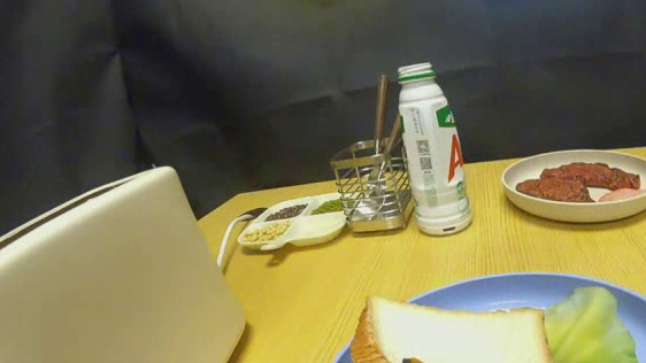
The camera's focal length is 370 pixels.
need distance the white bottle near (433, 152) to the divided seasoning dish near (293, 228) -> approx. 22.2 cm
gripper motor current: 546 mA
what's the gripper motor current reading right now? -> the gripper motor current is 546 mA.
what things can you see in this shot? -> toaster, divided dish, wire basket, bottle, bread, lettuce, plates, meat
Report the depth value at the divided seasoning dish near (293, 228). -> approx. 48.8 cm
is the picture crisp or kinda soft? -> kinda soft and a bit grainy
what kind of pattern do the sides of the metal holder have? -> they have an open wire grid pattern.
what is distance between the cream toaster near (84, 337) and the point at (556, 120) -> approx. 74.2 cm
